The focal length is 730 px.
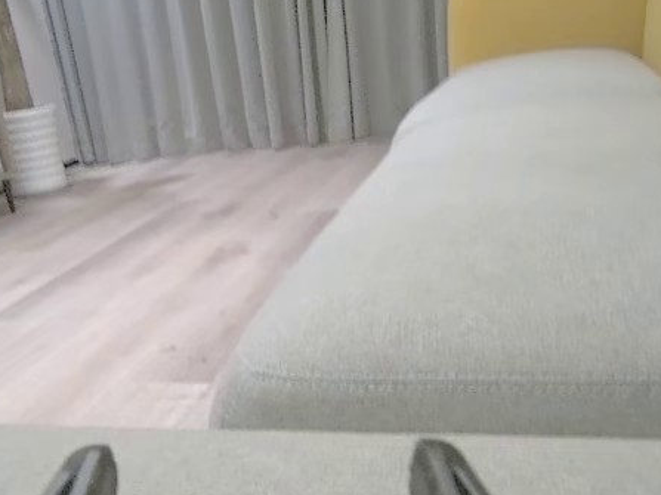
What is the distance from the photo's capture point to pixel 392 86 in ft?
11.658

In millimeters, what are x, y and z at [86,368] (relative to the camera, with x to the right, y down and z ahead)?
(-472, 228, 1364)

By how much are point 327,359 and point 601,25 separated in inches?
89.75

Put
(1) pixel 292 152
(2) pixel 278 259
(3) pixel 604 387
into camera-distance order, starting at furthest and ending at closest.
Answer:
(1) pixel 292 152, (2) pixel 278 259, (3) pixel 604 387

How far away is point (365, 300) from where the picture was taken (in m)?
0.565

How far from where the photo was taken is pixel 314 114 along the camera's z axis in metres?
3.651

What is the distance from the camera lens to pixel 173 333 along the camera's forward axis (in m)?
1.505

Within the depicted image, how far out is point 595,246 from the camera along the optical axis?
592 mm

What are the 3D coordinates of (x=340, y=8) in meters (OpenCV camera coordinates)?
(0.030, -1.025, 3.515)

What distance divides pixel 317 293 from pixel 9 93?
3.007 metres

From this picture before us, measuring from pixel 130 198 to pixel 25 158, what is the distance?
0.609m

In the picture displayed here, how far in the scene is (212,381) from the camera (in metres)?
1.256

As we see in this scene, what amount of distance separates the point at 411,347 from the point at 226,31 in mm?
3339

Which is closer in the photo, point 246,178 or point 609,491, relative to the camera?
point 609,491

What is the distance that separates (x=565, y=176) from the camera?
80.8cm

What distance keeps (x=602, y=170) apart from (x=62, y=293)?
143.3 cm

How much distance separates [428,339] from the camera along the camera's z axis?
510 millimetres

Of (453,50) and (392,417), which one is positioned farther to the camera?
(453,50)

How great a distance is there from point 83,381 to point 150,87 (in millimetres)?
2701

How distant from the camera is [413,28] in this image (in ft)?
11.409

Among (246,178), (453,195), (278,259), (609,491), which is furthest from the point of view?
(246,178)

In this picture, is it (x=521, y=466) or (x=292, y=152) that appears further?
(x=292, y=152)

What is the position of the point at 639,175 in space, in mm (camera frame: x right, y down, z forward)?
(303, -66, 785)
